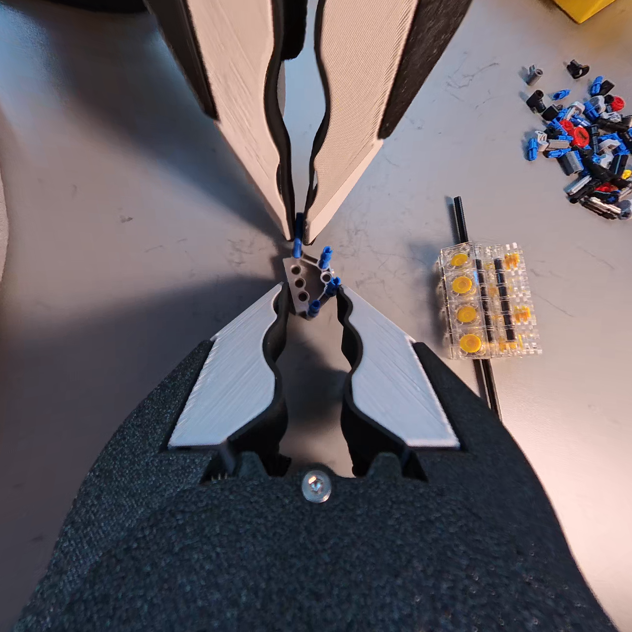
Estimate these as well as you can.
1. Need depth of pixel x=503, y=321 from the camera.
A: 3.7 centimetres
B: 14.8 centimetres
C: 29.5 centimetres
D: 7.4 centimetres
B
2. For this image, determine the depth of pixel x=135, y=98.
A: 31.4 centimetres
B: 58.6 centimetres
C: 109.2 centimetres
D: 16.9 centimetres
D
3. dist pixel x=623, y=49 to pixel x=135, y=98?
A: 41.6 centimetres
B: 27.1 centimetres
A
4. Which has the larger distance to the camera, pixel x=114, y=11 or pixel x=13, y=300?
A: pixel x=114, y=11
B: pixel x=13, y=300
A
5. If I drew a straight line from pixel x=13, y=300 to pixel x=1, y=7, how long would it be?
A: 19.9 centimetres
B: 9.3 centimetres
A
6. the camera and pixel x=100, y=69 more than 9.2 centimetres apart?
A: Yes
B: No
A
7. Let me know the depth of pixel x=623, y=49.
A: 24.2 centimetres
B: 11.3 centimetres
A
